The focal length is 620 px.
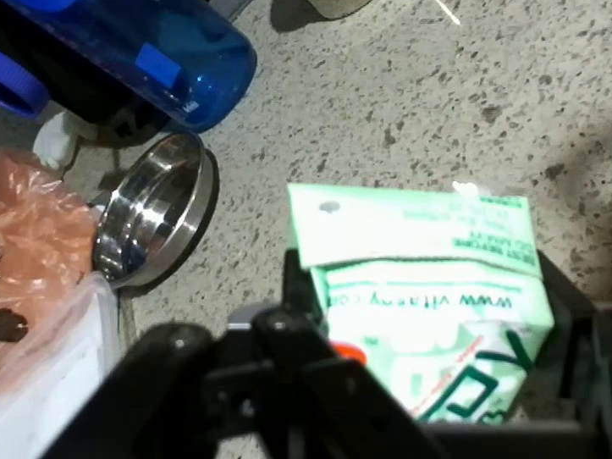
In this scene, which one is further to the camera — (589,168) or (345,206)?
(589,168)

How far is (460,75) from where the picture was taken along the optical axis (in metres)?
0.314

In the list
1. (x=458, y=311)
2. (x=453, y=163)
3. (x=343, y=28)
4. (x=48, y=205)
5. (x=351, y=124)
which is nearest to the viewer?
(x=458, y=311)

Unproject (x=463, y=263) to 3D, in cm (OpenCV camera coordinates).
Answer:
(3.8, 0.8, 15.3)

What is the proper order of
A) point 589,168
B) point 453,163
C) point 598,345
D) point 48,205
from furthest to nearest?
point 48,205 → point 453,163 → point 589,168 → point 598,345

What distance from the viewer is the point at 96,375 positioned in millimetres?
419

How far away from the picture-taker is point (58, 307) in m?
0.478

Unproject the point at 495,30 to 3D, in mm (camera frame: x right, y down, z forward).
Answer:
(95, -100, 311)

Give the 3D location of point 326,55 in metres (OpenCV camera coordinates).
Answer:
(0.013, -0.115, 0.408)

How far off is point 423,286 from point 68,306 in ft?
1.270

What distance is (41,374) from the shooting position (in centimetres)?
48.1

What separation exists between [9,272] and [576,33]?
423 mm

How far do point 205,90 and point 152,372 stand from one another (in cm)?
37.7

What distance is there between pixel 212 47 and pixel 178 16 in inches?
1.28

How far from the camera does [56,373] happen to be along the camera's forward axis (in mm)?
465

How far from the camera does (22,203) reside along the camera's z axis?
1.669 ft

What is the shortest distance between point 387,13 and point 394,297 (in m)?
0.283

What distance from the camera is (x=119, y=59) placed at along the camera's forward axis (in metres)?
0.436

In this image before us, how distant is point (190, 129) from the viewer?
0.494 metres

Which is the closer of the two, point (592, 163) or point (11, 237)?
point (592, 163)

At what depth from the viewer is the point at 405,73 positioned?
344 millimetres

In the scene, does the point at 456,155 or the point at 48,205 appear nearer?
the point at 456,155

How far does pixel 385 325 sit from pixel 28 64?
454 millimetres
